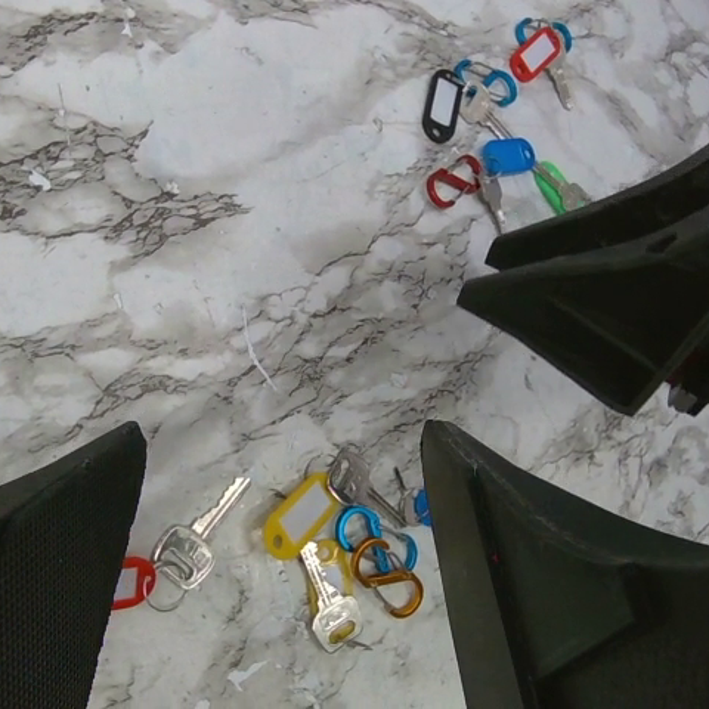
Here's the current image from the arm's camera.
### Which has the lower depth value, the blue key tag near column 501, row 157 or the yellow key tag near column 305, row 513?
yellow key tag

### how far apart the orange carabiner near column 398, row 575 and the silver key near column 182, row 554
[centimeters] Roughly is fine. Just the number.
11

